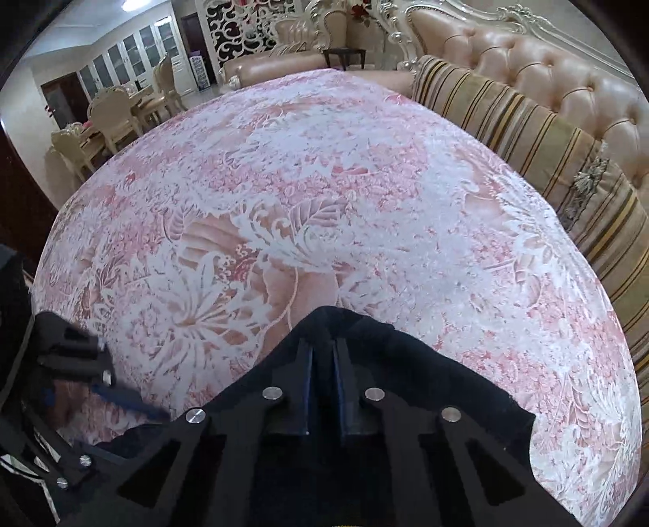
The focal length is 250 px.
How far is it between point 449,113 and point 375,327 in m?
0.59

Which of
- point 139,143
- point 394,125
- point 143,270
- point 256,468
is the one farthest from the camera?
point 139,143

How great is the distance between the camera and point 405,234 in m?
0.18

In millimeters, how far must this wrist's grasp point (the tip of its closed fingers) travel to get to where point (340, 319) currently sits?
19

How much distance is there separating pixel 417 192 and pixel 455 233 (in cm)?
5.3

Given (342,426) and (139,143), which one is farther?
(139,143)

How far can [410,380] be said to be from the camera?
11.9cm

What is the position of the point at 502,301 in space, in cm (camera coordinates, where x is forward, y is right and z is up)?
(14.4, 13.0, -1.5)

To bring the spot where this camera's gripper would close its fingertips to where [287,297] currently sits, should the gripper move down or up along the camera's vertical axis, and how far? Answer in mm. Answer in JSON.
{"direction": "up", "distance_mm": 26}

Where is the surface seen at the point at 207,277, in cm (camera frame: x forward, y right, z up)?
(18.1, -8.8, 0.3)

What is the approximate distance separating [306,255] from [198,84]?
4886mm

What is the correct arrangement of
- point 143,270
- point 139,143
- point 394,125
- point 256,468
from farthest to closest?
point 139,143, point 394,125, point 143,270, point 256,468

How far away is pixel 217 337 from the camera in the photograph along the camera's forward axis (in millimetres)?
155

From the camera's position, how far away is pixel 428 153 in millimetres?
231

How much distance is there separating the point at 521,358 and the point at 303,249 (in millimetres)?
177

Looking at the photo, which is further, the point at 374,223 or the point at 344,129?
the point at 344,129

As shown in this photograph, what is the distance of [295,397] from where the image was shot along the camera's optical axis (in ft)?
0.25

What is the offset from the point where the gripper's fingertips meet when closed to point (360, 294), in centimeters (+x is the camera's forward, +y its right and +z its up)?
(3.1, 2.5, 2.7)

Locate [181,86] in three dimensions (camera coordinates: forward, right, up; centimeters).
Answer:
(279.3, -238.0, 331.6)

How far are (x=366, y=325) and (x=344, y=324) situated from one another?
0.01 meters

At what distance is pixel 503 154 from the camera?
360 mm

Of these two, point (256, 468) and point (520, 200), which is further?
point (520, 200)

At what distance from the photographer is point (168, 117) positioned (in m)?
2.55

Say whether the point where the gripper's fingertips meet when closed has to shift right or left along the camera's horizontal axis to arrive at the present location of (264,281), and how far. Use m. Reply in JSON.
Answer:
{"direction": "left", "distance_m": 0.040}

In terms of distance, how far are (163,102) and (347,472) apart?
4054mm

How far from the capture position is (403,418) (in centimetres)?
6.6

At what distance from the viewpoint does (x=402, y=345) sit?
12.3 cm
